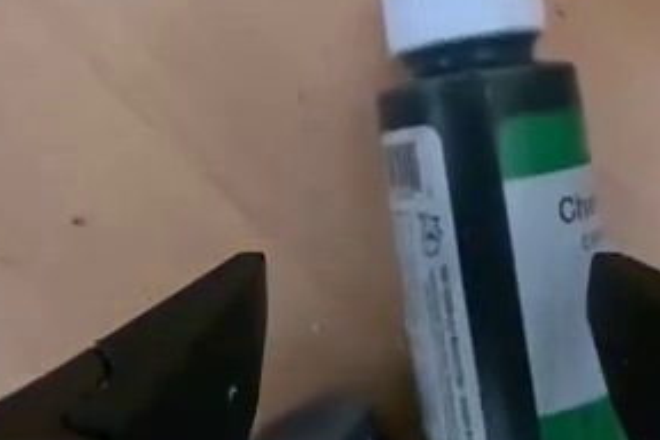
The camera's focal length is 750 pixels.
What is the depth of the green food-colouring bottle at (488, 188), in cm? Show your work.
Physical span ≈ 3.2 cm
Endpoints: (389, 203), (590, 173)
Span in the image = √((590 − 389)² + (203 − 173)²) = 203 px
Distance from the camera = focal length × physical span ÷ span in the image = 750 × 3.2 ÷ 203 = 11.8 cm
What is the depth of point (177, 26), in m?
0.141
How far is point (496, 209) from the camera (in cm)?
11.1
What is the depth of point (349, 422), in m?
0.127
